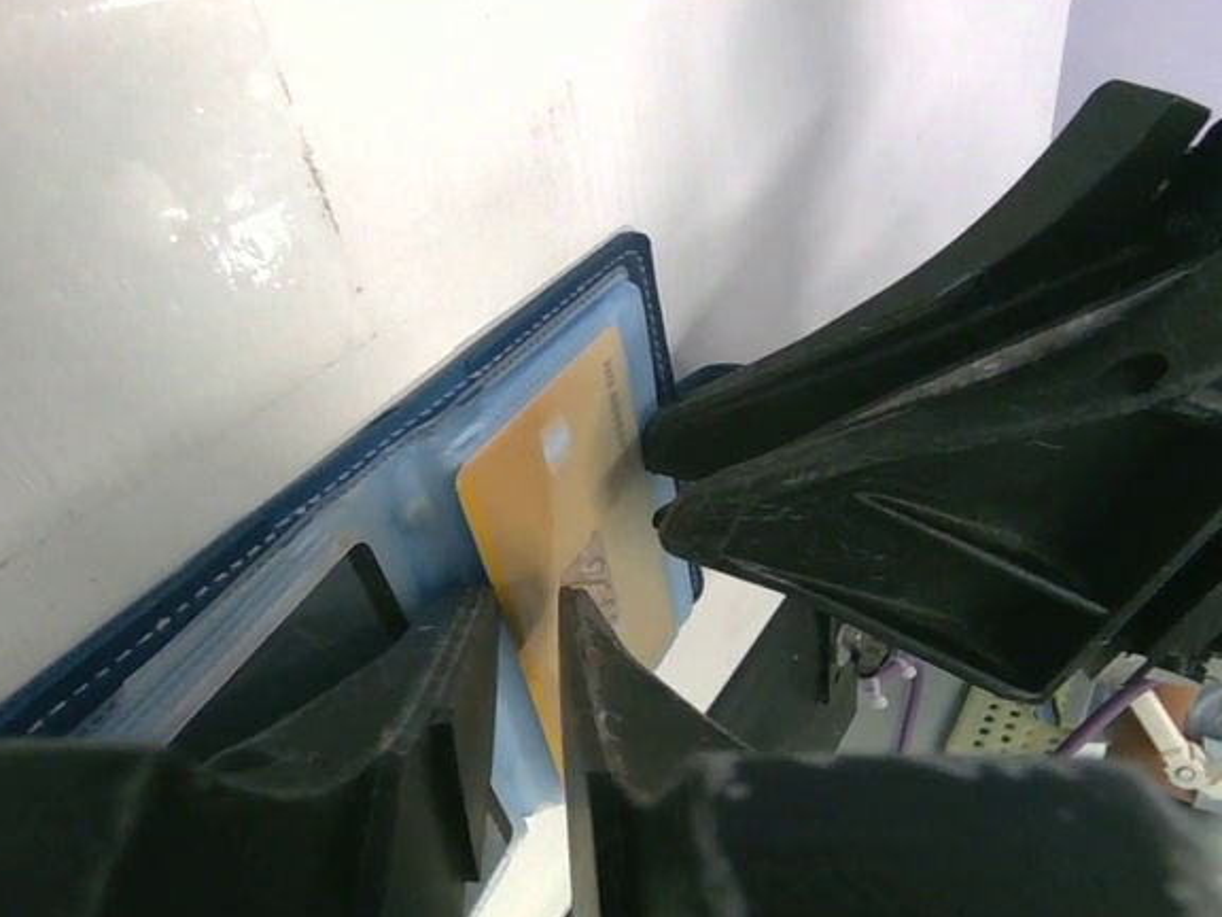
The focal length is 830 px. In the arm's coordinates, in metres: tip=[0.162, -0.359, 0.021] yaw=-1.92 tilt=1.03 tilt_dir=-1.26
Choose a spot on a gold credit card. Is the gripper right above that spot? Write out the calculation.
Gold credit card: pixel (554, 495)
Spot straight below the gripper: (508, 588)
Offset right in the picture ~ 0.014 m
Offset up in the picture ~ 0.014 m
Picture right, in the arm's axes = (cos(yaw), sin(yaw)) = (cos(-1.92), sin(-1.92)) = (-0.342, -0.940)
Picture up, in the arm's axes = (-sin(yaw), cos(yaw)) = (0.940, -0.342)
Move = offset right * picture right + offset up * picture up = 0.014 * (-0.342, -0.940) + 0.014 * (0.940, -0.342) = (0.008, -0.018) m
Goal = tip + move = (0.162, -0.359) + (0.008, -0.018) = (0.170, -0.377) m
Length of the move = sqrt(0.008**2 + (-0.018)**2) = 0.01970 m
Lined up (within 0.02 m)? 0.01970 < 0.02, so yes
